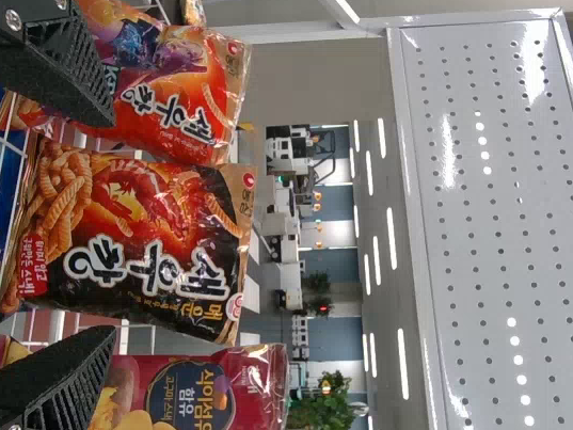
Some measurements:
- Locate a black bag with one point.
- column 138, row 260
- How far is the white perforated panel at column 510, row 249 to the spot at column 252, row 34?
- 351 mm
